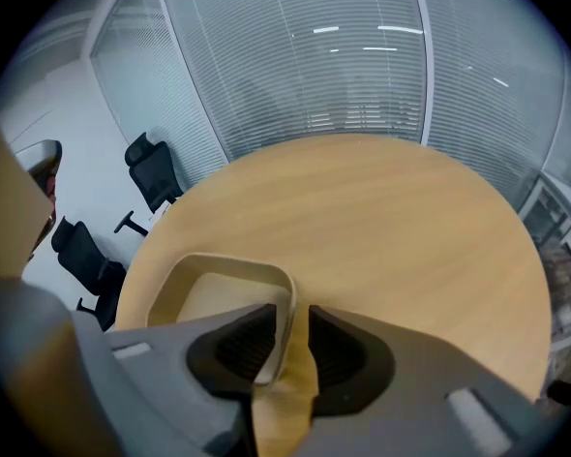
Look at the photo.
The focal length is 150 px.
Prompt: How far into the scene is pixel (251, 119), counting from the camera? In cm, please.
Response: About 66.9cm.

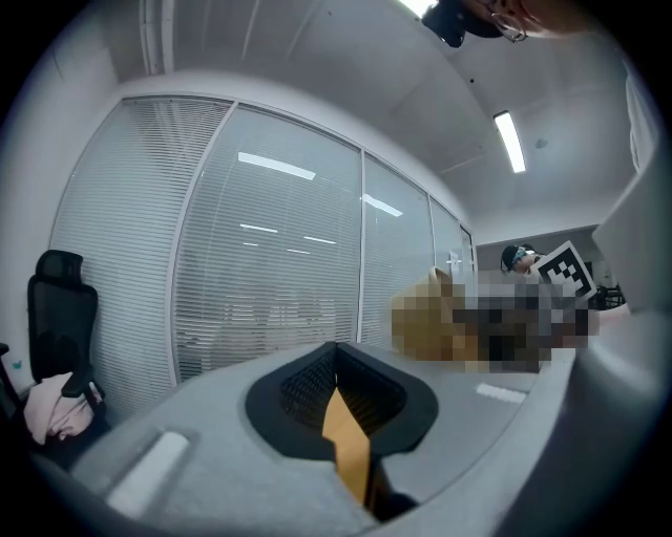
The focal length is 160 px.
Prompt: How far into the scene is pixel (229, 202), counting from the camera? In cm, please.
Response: About 73.1cm.

